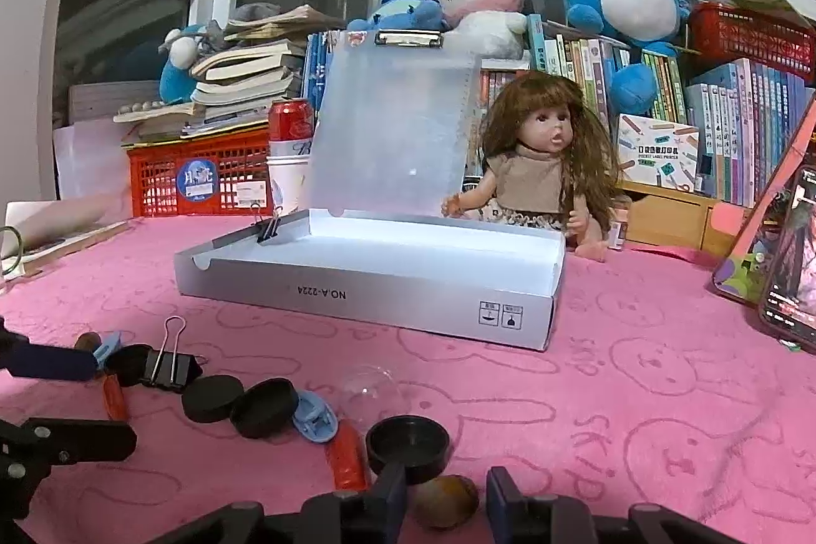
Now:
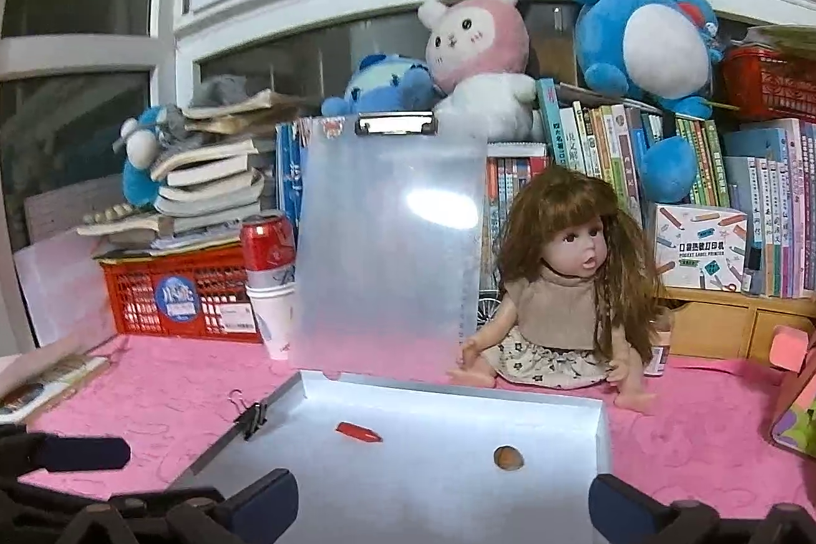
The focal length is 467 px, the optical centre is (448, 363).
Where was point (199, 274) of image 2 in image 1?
[222, 156]
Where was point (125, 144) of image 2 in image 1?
[169, 48]
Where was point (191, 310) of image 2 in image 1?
[209, 190]
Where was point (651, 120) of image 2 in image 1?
[621, 53]
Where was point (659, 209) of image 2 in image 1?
[622, 117]
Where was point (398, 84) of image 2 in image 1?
[413, 12]
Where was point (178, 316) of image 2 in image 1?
[196, 196]
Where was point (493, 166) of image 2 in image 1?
[486, 77]
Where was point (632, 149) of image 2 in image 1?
[603, 74]
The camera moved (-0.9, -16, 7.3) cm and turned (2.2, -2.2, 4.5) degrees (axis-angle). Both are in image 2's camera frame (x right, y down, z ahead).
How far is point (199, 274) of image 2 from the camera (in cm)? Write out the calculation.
Match in image 1: (222, 156)
Lens distortion: too large to triangulate
Estimated depth ≈ 62.1 cm
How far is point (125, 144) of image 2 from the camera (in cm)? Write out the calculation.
Match in image 1: (169, 48)
Lens distortion: too large to triangulate
Estimated depth ≈ 56.0 cm
